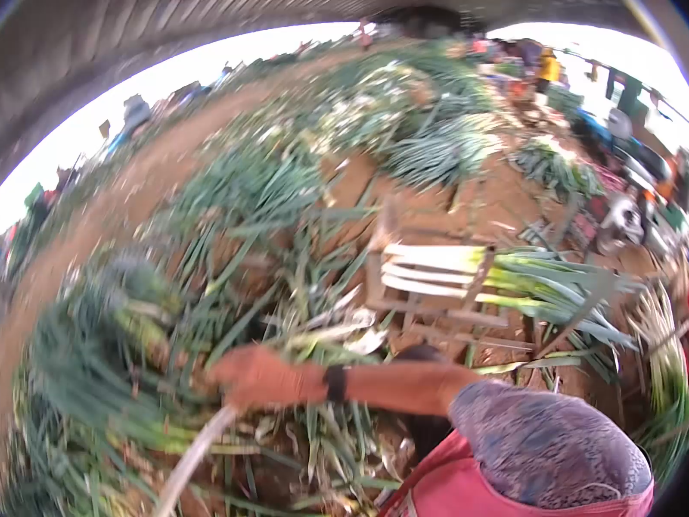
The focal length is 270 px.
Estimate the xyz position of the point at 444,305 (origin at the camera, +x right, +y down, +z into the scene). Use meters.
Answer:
(0.339, 0.155, 0.844)

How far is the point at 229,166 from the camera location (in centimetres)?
168.2

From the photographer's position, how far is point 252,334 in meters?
0.836

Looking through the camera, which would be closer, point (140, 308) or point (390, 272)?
point (390, 272)

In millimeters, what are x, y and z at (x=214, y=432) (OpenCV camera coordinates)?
(-196, 266, 305)

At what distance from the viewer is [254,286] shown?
103.6 cm

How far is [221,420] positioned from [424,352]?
64.2 centimetres

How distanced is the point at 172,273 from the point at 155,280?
0.098 m

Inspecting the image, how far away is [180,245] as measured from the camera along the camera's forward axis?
125.1 cm

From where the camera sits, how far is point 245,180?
1.519 metres

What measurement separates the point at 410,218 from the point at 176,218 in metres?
1.405

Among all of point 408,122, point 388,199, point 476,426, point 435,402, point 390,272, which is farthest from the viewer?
point 408,122

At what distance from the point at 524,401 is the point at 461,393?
0.092 m

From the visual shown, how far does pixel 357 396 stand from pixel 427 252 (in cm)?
50.5

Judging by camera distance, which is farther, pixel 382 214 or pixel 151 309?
pixel 151 309

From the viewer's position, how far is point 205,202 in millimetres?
1444

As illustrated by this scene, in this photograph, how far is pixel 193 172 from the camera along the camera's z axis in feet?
6.159

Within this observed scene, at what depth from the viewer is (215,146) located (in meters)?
2.039

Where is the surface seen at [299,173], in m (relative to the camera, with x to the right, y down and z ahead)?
(-0.265, -0.509, 1.511)

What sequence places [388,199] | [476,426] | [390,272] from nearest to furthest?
[476,426], [390,272], [388,199]

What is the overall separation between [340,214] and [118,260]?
1330 millimetres

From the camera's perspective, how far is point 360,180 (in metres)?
1.430

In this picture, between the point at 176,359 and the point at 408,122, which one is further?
the point at 408,122
